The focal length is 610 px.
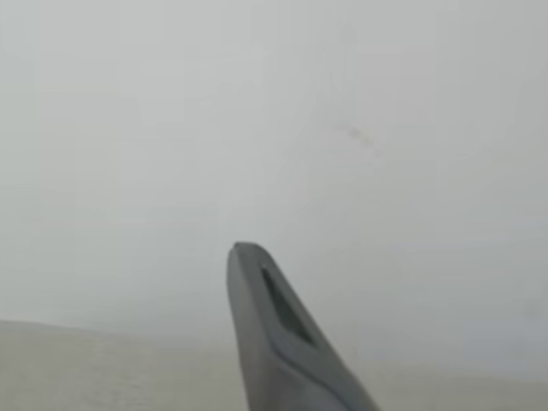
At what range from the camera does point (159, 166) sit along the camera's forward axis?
66.7cm

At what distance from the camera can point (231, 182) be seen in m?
0.642

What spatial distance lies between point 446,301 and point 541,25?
0.255m

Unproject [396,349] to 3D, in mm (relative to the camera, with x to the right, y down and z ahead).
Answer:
(114, 140, 652)

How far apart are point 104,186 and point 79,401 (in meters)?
0.395

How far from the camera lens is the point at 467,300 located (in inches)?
23.94

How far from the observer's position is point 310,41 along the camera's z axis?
0.553m

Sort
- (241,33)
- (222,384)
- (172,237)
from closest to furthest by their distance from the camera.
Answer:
(222,384) < (241,33) < (172,237)

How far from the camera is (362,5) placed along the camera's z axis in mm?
527

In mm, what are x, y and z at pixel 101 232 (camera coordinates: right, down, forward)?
(-213, 35, 737)

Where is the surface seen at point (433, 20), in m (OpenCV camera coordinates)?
(0.122, -0.147, 0.515)

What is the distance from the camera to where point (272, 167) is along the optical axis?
24.32 inches

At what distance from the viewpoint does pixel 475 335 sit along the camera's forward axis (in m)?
0.621

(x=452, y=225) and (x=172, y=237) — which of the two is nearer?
(x=452, y=225)

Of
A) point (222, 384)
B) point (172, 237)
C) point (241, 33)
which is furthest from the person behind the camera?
point (172, 237)

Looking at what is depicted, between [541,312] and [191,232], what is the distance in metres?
0.331

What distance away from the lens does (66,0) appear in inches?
22.43

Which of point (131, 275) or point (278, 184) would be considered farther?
point (131, 275)

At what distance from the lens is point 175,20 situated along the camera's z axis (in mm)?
587

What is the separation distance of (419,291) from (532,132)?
0.585ft

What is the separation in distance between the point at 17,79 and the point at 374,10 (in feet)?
1.200

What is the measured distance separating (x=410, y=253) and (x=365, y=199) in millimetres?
63

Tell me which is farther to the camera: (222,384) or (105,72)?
(105,72)
